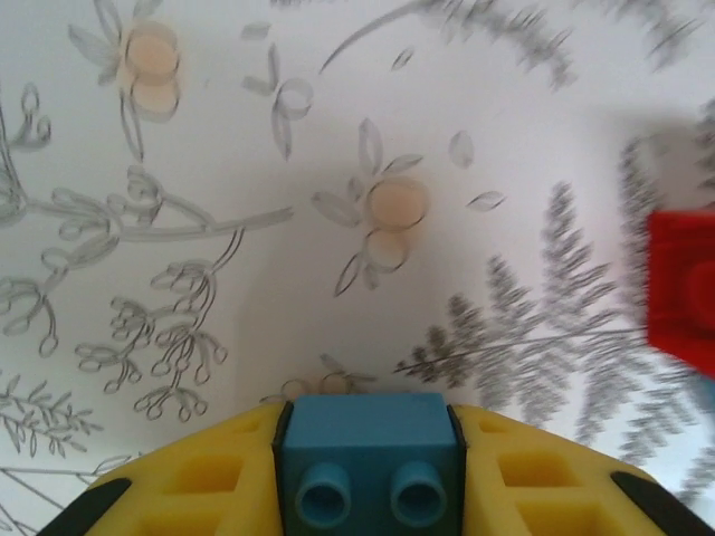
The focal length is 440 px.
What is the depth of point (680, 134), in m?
0.094
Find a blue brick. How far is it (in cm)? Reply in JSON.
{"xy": [371, 466], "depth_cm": 7.4}
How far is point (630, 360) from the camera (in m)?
0.102
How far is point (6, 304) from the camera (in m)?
0.093
